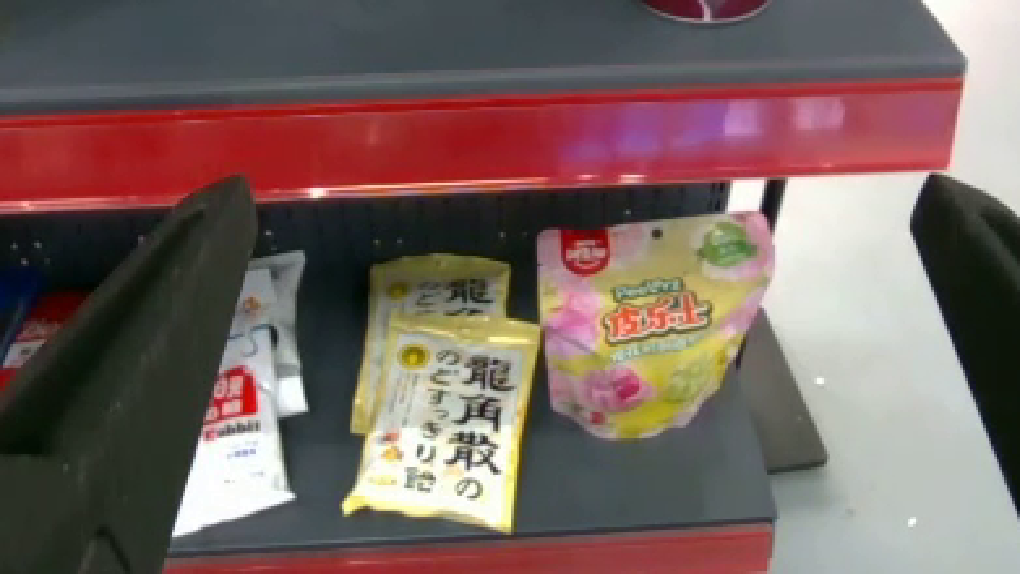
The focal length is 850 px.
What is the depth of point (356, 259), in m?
0.861
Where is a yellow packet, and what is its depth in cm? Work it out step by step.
Location: (444, 442)
Opposite edges: (376, 408), (520, 430)
Span in pixels = √((520 − 376)² + (430 − 408)²) = 146 px
Actual span ≈ 12.5 cm
Distance = focal length × actual span / span in pixels = 850 × 12.5 / 146 = 72.8 cm
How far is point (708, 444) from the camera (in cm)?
75.4
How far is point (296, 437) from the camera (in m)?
0.733
